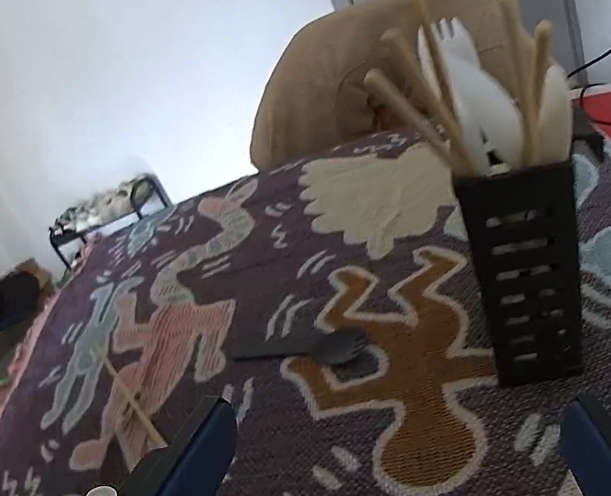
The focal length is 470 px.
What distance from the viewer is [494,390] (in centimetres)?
20.9

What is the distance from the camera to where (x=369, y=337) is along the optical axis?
0.277 meters

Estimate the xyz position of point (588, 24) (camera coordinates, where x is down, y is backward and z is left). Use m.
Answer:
(-0.801, -1.249, -0.926)

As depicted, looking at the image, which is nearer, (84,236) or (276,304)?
(276,304)

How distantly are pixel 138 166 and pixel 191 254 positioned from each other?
65.54 inches

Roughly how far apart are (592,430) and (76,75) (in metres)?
2.145

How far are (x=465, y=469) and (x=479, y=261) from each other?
95mm

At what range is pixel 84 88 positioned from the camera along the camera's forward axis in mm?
1784

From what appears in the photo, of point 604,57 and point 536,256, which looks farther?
point 604,57

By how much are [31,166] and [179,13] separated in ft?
3.619

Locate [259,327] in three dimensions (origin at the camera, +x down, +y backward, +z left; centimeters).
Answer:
(5.7, -33.3, 3.4)

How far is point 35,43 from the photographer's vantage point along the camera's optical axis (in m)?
1.680

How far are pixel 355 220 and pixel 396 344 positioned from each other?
0.160 m

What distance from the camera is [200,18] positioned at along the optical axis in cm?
158.1

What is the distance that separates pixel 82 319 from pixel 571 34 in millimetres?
1749

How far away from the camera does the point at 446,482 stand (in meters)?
0.180

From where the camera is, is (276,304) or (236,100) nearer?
(276,304)

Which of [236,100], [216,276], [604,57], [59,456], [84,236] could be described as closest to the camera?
[59,456]

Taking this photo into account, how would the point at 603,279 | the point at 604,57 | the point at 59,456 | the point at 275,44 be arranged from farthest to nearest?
the point at 275,44 → the point at 604,57 → the point at 59,456 → the point at 603,279

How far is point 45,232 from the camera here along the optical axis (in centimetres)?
225.6

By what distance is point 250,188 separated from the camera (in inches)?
22.79

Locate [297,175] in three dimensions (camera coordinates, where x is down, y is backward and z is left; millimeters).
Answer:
(-86, -549, 11)

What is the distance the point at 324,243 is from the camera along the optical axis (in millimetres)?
390
